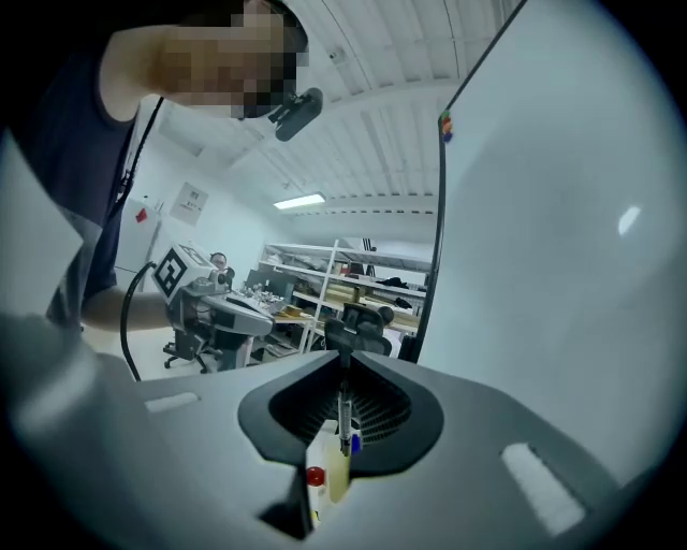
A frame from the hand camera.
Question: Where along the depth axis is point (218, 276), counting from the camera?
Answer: Depth: 22.2 centimetres.

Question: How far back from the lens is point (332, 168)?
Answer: I'd say 205.5 centimetres.

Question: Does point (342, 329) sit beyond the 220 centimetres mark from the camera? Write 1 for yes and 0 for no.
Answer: 0

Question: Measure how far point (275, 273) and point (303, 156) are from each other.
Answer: Best guess: 176.1 centimetres.

